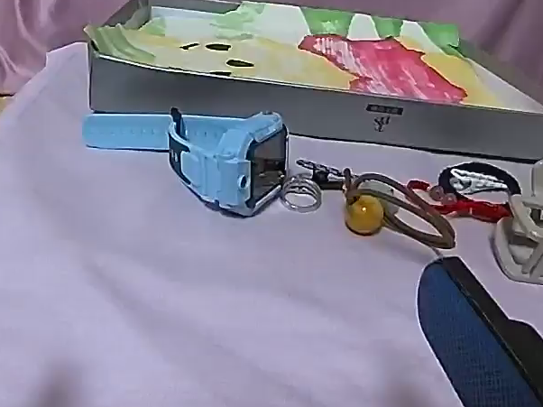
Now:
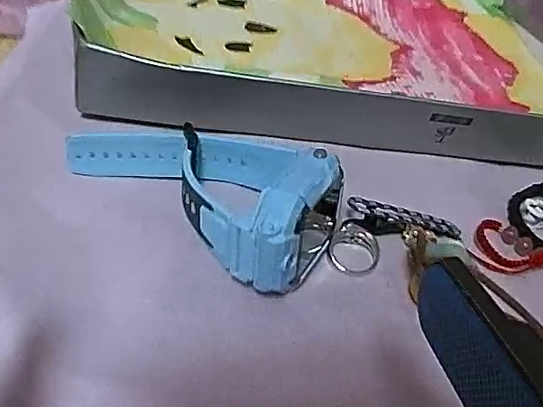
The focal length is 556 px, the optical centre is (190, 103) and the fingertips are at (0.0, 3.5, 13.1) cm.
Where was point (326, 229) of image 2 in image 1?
[279, 177]
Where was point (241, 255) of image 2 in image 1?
[208, 180]
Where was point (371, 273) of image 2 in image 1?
[315, 210]
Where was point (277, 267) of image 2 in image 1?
[234, 185]
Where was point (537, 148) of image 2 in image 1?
[471, 140]
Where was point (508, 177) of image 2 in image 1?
[443, 159]
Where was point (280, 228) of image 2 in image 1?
[235, 153]
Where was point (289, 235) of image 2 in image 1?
[242, 159]
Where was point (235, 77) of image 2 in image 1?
[211, 79]
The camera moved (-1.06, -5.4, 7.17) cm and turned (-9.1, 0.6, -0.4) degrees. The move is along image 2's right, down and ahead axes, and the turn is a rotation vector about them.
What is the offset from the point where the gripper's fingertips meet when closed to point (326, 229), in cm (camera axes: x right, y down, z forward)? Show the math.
In image 1: (279, 177)
Lens distortion: small
Corrected for the turn = (279, 177) rotated by (9.1, -0.6, 0.4) degrees = (272, 89)
Shift in y = 89 - 229 = -140 px
Pixels from centre = 89 - 103 = -14 px
Depth = (focal length × move down - pixels from centre × move ahead) / shift = (556 × (-5.4) - (-14) × 7.17) / (-140) = (-3002.4 - (-100.38)) / (-140) = -2902.02 / (-140) = 20.7 cm
Right of the camera ≈ 5.3 cm
Down from the camera ≈ 4.9 cm
Offset = (right, down, depth) - fingertips = (5.3, 4.9, 20.7) - (0.0, 3.5, 13.1) = (5.3, 1.4, 7.6) cm
Between the fingers? no
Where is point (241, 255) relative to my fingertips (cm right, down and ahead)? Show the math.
In image 1: (208, 180)
Lens distortion: small
Corrected for the turn = (208, 180) rotated by (9.1, -0.6, 0.4) degrees = (202, 91)
Shift in y = 91 - 255 = -164 px
Pixels from centre = 91 - 103 = -12 px
Depth = (focal length × move down - pixels from centre × move ahead) / shift = (556 × (-5.4) - (-12) × 7.17) / (-164) = (-3002.4 - (-86.04)) / (-164) = -2916.36 / (-164) = 17.8 cm
Right of the camera ≈ 1.7 cm
Down from the camera ≈ 5.0 cm
Offset = (right, down, depth) - fingertips = (1.7, 5.0, 17.8) - (0.0, 3.5, 13.1) = (1.7, 1.5, 4.7) cm
Between the fingers? no
